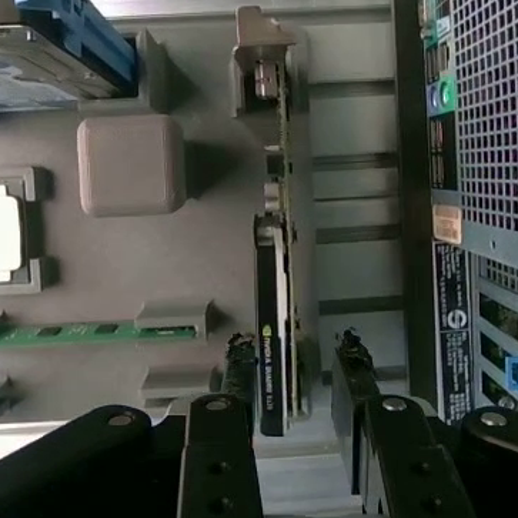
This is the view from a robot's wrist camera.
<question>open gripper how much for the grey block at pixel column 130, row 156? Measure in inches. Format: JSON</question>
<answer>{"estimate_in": 1.2}</answer>
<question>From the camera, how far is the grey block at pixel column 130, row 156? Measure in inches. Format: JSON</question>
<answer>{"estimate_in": 6.3}</answer>
